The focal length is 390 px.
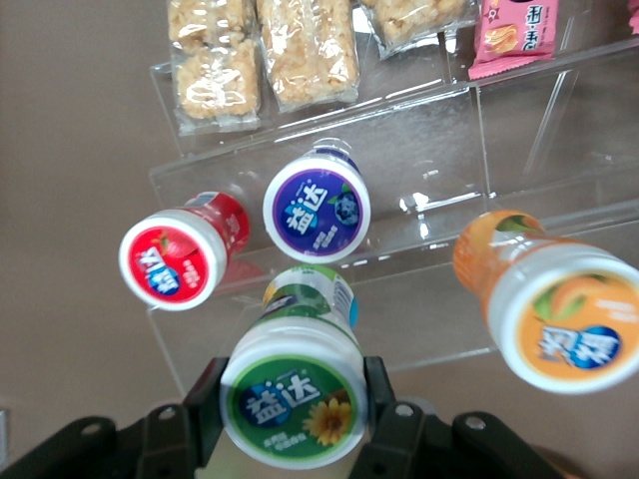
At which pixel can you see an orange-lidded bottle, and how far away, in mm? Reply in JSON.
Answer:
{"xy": [544, 310], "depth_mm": 135}

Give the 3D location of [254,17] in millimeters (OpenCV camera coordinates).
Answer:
(-53, -170, 291)

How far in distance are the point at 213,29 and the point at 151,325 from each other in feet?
0.99

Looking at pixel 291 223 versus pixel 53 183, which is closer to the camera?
pixel 291 223

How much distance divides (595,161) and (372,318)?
24.9cm

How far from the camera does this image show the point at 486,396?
41.6 centimetres

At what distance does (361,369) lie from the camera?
13.5 cm

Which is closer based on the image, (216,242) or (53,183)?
(216,242)

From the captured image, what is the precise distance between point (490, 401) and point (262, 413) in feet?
1.21

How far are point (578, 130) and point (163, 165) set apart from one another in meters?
0.38

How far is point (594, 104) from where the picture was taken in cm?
32.3

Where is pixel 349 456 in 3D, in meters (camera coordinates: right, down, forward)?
(0.031, 0.258, 0.454)

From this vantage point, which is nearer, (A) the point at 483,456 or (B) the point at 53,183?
(A) the point at 483,456

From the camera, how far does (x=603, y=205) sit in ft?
1.13

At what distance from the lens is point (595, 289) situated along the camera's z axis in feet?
0.43

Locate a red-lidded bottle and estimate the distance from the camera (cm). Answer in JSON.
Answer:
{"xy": [175, 259], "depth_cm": 20.7}

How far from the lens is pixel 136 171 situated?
368mm

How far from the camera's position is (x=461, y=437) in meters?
0.10

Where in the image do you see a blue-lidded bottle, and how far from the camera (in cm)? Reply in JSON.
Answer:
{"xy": [317, 212], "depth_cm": 19.4}

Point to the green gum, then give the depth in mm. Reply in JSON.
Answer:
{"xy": [295, 400], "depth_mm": 132}

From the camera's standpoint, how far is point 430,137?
1.110 feet
